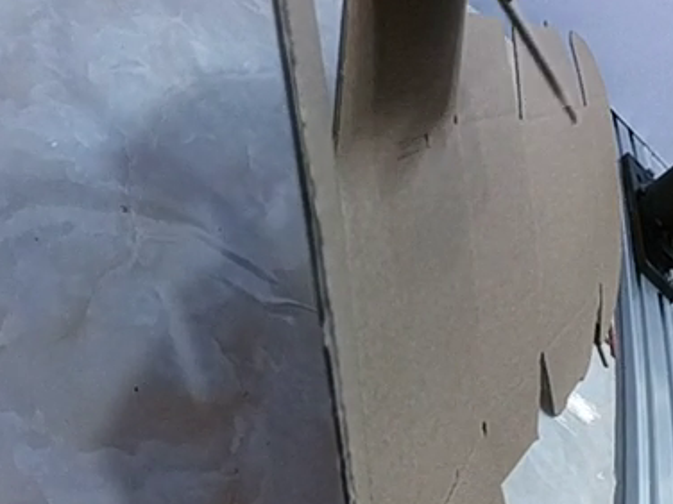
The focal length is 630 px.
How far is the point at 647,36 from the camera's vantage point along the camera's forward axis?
643 mm

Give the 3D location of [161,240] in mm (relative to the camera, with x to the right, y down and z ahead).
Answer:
(-62, -4, 220)

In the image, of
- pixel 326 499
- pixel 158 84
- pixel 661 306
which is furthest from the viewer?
pixel 661 306

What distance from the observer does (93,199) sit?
212 mm

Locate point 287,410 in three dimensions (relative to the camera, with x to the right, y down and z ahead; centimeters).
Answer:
(-1.7, 5.4, 21.0)

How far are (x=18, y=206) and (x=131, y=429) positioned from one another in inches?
3.25

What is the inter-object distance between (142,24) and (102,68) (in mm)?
46

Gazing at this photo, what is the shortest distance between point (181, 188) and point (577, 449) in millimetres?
224

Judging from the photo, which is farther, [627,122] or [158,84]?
[627,122]

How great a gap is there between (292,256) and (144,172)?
68 millimetres

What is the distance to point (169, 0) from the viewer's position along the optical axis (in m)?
0.306

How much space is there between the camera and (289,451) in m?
0.201

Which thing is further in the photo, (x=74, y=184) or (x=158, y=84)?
(x=158, y=84)

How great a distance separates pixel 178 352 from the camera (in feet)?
0.651

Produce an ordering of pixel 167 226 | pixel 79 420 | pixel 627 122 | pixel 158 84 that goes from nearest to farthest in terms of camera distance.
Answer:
pixel 79 420
pixel 167 226
pixel 158 84
pixel 627 122

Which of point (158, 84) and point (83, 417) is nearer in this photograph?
point (83, 417)

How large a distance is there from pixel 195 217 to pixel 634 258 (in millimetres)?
380

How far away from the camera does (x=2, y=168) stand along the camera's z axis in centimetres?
19.5

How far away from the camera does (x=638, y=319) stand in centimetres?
41.8

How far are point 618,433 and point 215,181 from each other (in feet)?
0.833

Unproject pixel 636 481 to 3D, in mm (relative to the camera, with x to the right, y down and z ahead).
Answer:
(163, 127, 305)

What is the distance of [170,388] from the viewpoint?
0.189 m

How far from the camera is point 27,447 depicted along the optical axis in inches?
5.99
